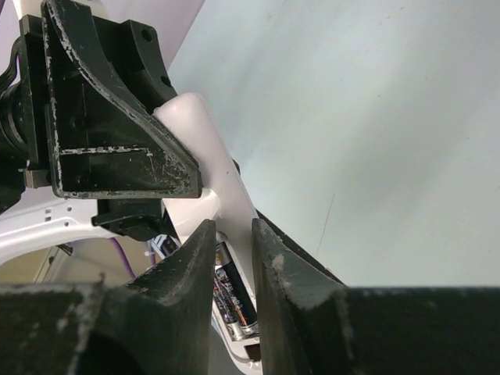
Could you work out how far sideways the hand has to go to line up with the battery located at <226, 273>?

0.3 centimetres left

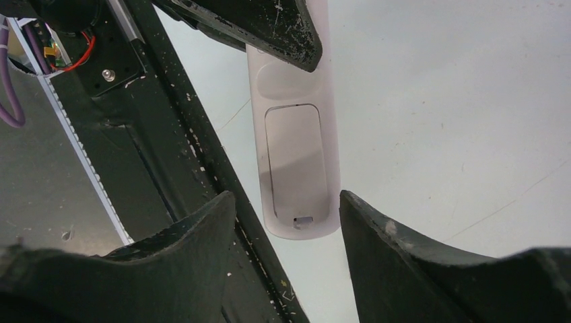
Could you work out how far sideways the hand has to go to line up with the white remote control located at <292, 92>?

0.3 centimetres right

